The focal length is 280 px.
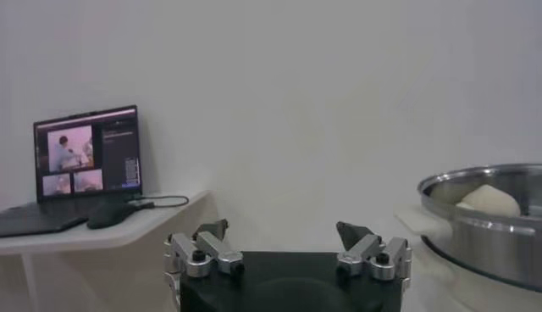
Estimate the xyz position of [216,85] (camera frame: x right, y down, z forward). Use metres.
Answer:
(-0.156, -0.200, 0.775)

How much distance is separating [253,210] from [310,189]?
17.0cm

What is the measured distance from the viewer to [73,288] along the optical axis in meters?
0.93

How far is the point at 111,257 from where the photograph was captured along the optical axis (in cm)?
89.0

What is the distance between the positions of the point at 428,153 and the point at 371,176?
146 millimetres

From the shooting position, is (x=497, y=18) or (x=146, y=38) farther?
(x=146, y=38)

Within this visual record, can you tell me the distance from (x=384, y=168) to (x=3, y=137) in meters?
1.22

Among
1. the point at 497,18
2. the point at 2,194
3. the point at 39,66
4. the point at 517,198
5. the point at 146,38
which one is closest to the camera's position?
the point at 517,198

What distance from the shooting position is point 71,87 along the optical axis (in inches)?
34.11

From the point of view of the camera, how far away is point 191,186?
812mm

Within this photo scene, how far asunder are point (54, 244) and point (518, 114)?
0.98m

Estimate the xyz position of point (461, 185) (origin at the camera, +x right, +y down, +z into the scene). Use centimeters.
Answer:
(33.7, 5.0, 49.1)

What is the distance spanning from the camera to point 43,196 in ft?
2.79

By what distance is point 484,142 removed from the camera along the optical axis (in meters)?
0.65

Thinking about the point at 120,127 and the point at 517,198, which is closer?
the point at 517,198

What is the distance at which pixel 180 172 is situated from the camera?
2.677ft

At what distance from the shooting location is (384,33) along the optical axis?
0.68 meters

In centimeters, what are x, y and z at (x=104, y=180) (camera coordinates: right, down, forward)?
(-49.0, 6.7, 80.8)

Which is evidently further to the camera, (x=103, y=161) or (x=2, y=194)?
(x=2, y=194)

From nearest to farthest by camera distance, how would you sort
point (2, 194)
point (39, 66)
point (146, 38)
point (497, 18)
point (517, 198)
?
1. point (517, 198)
2. point (497, 18)
3. point (146, 38)
4. point (39, 66)
5. point (2, 194)

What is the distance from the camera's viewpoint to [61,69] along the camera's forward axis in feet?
2.85

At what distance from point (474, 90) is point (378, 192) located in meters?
0.33

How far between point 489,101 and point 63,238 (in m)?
0.93
